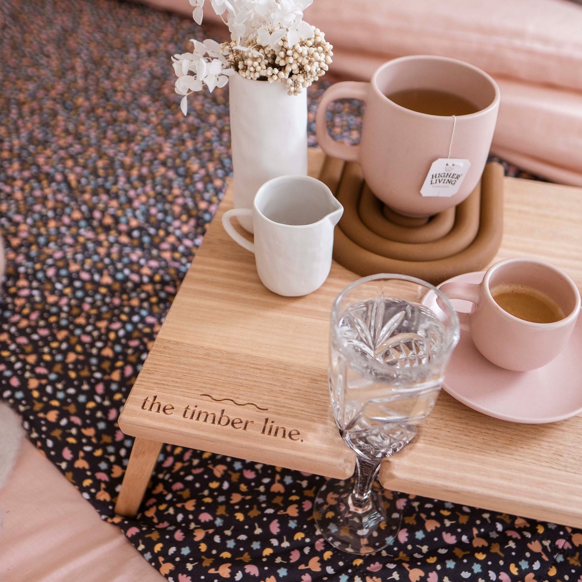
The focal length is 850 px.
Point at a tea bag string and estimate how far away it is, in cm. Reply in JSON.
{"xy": [452, 139], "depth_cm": 60.6}
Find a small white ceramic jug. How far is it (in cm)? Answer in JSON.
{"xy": [291, 233], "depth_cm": 59.6}
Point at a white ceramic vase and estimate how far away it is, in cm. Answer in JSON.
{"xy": [264, 136], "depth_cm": 63.1}
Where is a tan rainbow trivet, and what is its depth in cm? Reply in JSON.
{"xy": [421, 240], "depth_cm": 67.5}
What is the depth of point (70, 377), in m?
0.836
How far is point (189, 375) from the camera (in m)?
0.600
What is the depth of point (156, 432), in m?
0.578
